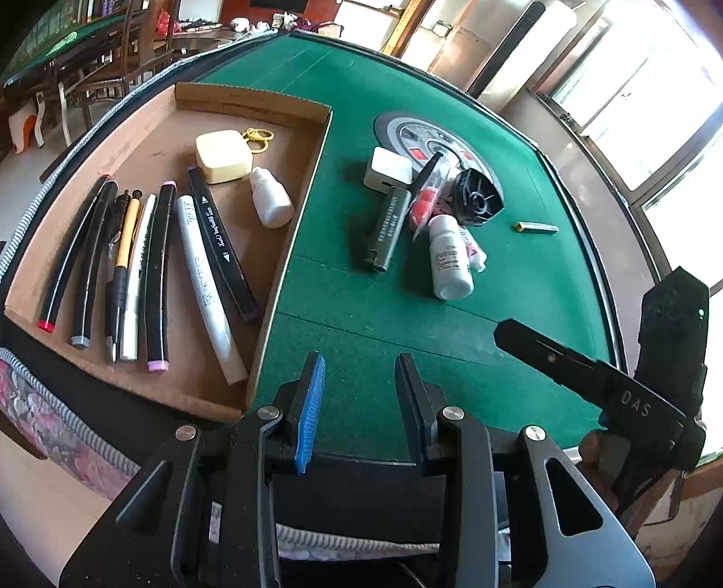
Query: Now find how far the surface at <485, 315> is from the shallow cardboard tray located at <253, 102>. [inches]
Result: Around 12.7 inches
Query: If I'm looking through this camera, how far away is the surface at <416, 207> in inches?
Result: Around 9.4 inches
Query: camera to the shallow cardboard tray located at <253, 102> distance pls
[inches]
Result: Around 9.2 inches
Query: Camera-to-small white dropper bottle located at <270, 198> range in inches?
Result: Around 7.1 inches
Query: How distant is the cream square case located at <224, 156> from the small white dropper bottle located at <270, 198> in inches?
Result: Around 2.5 inches
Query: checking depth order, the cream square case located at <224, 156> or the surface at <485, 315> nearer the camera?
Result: The cream square case located at <224, 156>
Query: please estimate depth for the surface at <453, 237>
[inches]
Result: Around 9.0 inches
